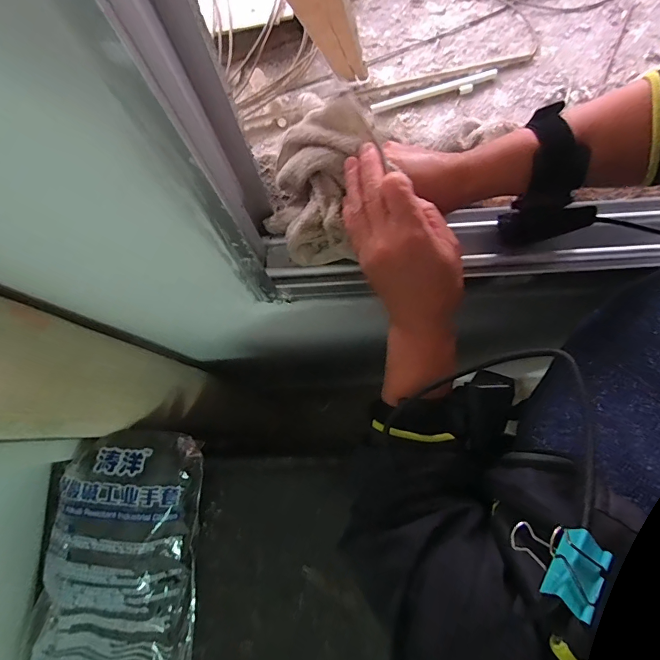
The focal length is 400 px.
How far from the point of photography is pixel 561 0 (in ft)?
5.21

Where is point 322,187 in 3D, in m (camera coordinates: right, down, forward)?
(-0.006, -0.116, 0.329)

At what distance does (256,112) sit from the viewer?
152.2 centimetres

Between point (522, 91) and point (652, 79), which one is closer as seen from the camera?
point (652, 79)

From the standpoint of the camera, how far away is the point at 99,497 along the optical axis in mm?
410

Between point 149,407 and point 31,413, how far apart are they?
15.6 cm

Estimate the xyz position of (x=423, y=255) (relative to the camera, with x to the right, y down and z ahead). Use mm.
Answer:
(63, -50, 274)

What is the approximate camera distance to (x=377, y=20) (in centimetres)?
161.4

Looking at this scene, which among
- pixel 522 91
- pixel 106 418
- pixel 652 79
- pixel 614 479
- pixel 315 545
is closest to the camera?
pixel 614 479

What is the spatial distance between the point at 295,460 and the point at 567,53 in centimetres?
185.2

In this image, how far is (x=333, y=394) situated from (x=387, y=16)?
4.958ft

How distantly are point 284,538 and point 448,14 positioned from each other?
1.94 m

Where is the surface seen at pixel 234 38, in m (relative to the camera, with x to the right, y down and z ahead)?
(-0.350, -1.073, 1.491)

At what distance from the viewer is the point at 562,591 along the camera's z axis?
166 mm

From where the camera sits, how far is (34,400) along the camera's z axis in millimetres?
313

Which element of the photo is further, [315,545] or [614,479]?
[315,545]

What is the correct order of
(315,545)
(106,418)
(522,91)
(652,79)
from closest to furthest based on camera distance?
(652,79)
(106,418)
(315,545)
(522,91)

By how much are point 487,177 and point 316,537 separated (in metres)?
0.41

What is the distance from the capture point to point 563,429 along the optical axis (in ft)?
0.85

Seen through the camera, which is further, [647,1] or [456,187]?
[647,1]

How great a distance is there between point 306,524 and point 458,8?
1.96 metres

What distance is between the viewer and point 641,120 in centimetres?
27.3

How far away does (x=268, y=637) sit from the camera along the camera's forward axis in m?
0.44
